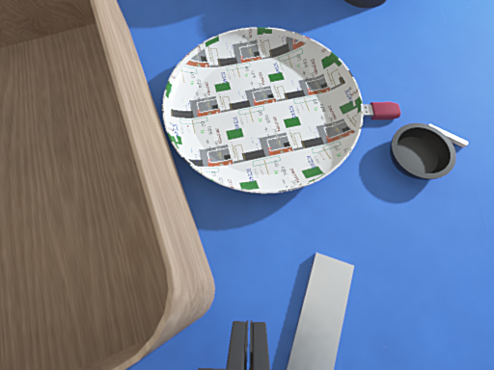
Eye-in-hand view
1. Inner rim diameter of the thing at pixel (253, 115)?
17.7 centimetres
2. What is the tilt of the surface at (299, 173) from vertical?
65 degrees
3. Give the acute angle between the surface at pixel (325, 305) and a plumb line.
90 degrees
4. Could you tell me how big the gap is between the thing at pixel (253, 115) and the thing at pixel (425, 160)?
3.0 centimetres
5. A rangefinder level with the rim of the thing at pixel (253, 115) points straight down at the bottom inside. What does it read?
1.5 centimetres
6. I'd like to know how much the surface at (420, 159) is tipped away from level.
0 degrees
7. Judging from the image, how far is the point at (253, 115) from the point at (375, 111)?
11.5 centimetres
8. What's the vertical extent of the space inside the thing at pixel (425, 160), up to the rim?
1.1 centimetres
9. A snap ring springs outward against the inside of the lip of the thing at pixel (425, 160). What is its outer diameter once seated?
4.5 centimetres
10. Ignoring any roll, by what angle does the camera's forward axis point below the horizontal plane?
69 degrees
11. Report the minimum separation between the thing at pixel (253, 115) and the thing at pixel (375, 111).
1.0 centimetres
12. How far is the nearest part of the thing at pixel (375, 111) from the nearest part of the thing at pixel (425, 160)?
1.5 centimetres
